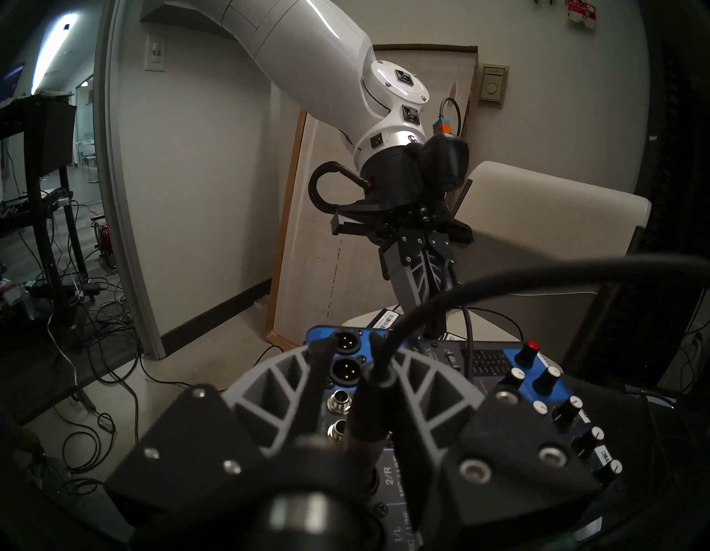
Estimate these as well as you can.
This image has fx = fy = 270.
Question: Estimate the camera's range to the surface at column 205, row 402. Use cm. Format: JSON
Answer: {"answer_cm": 6.7}

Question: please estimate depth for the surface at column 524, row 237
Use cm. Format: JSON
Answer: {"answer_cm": 68.3}

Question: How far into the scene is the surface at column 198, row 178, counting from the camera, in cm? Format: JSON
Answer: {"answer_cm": 98.0}

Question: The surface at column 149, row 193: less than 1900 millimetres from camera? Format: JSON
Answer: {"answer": true}

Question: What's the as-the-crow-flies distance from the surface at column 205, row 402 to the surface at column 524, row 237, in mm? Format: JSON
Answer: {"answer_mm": 805}

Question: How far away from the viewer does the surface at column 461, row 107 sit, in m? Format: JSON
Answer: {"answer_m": 0.790}

